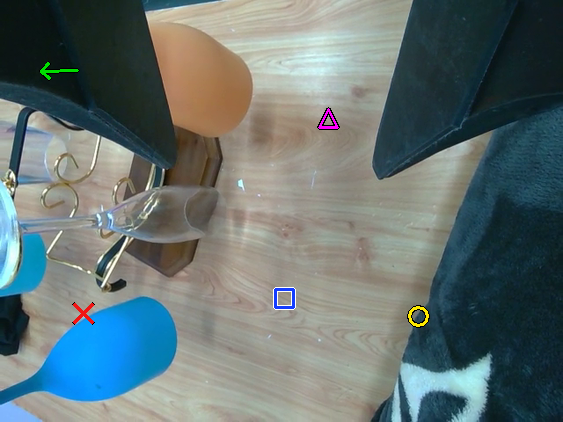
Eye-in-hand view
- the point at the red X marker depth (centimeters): 57
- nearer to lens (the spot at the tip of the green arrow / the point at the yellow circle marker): spot at the tip of the green arrow
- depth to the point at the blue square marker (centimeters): 41
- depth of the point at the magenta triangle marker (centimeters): 38
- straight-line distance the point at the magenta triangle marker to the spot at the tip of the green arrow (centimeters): 34
